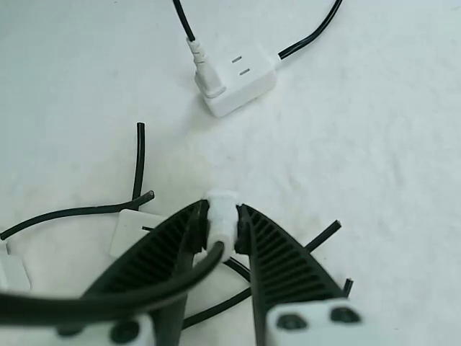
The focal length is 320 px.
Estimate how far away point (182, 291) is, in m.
0.089
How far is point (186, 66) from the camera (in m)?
0.243
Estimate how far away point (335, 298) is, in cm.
8.4
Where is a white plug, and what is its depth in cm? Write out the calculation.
Position in the image: (221, 229)
Edges: (208, 225), (237, 225)
Size in pixels = 237 - 208 = 29 px
True size ≈ 1.1 cm
Distance from the camera = focal length * true size / size in pixels = 320 * 1.1 / 29 = 12.1 cm
